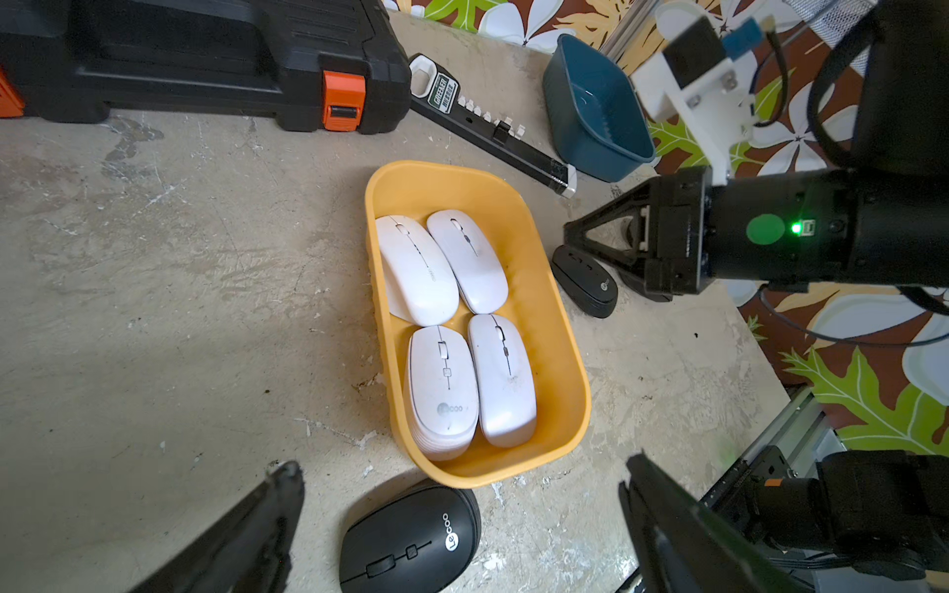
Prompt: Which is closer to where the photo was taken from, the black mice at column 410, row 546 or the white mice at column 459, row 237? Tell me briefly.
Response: The black mice, it seems.

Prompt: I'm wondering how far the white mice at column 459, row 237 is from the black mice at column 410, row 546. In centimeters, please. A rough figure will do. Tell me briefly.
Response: They're about 23 centimeters apart.

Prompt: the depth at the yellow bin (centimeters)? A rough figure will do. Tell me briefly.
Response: It's about 31 centimeters away.

